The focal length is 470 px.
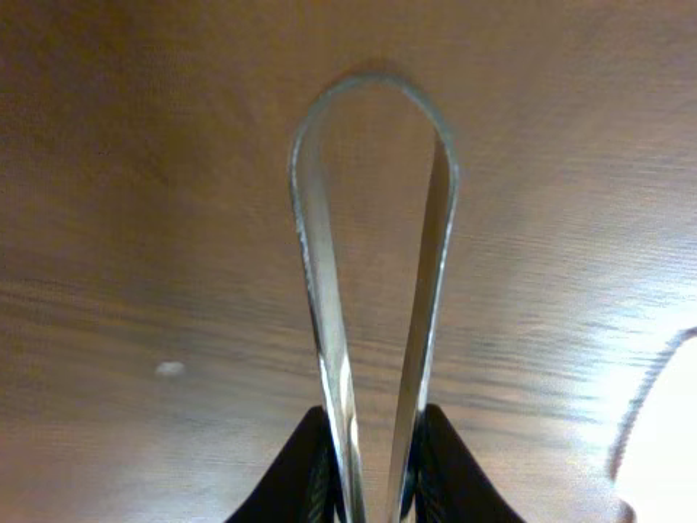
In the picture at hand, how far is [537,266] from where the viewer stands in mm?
141

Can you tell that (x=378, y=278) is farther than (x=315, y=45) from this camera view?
Yes

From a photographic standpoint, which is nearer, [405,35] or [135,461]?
[405,35]

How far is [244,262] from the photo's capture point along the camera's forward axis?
0.473ft

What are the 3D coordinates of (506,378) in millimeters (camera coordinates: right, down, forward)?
(54, 40, 158)

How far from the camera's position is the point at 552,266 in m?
0.141

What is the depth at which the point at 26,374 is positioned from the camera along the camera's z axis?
16.4 cm

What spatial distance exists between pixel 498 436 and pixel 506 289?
61 mm

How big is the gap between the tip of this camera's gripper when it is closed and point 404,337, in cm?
6.0

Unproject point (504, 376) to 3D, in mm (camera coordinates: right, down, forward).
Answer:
(54, 40, 158)

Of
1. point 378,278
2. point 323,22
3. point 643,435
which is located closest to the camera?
point 323,22

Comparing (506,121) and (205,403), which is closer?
(506,121)

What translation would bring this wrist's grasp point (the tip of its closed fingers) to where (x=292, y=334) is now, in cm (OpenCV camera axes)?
(-2.3, -1.0, 5.9)

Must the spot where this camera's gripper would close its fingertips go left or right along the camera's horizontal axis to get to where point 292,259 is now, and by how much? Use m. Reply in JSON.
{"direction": "left", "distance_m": 0.022}

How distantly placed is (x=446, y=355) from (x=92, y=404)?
0.124 metres

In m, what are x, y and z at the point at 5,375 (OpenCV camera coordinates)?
(-0.115, 0.038, 0.165)

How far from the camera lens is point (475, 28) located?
0.116 metres

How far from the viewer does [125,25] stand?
0.120 meters

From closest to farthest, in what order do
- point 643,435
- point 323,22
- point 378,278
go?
point 323,22 → point 378,278 → point 643,435

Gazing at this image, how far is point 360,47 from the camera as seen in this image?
0.119m

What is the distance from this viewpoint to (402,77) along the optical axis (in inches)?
4.77

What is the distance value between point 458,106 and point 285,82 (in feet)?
0.150

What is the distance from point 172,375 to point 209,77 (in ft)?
0.319

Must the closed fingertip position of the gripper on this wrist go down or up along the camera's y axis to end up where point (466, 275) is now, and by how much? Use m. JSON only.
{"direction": "up", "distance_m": 0.030}

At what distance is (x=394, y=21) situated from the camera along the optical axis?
116mm

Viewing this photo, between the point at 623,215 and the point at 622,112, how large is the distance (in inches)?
1.18

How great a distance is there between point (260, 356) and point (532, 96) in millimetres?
114
